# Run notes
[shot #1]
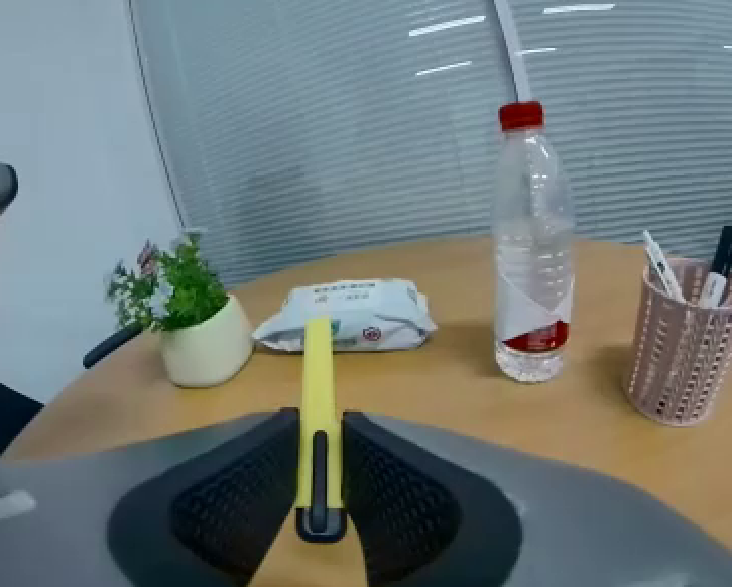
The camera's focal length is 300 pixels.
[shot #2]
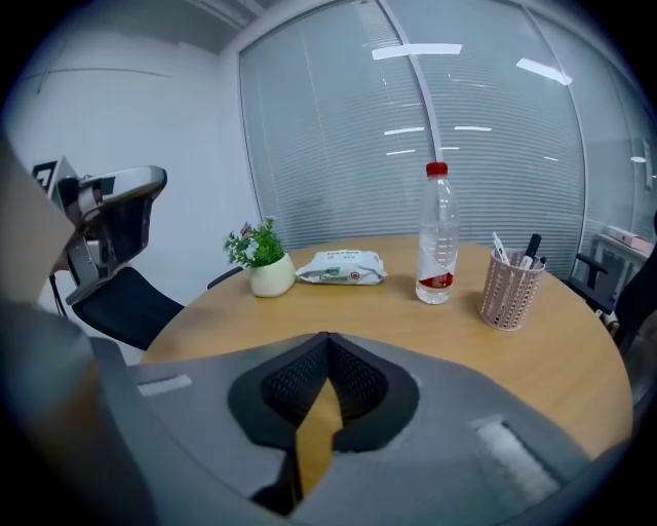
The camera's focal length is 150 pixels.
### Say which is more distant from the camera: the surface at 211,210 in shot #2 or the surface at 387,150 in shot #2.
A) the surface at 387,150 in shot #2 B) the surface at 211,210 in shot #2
B

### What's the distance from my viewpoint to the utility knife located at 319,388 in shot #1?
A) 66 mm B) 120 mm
B

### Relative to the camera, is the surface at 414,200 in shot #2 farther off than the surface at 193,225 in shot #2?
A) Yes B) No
B

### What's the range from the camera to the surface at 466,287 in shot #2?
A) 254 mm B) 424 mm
A

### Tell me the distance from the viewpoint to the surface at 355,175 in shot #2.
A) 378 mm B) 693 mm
B

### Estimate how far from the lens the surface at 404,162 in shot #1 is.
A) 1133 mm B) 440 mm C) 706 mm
C

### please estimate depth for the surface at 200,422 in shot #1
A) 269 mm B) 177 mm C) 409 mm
A

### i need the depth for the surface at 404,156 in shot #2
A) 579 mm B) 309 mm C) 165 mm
A

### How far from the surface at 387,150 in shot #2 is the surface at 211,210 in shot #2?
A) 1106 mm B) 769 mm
A

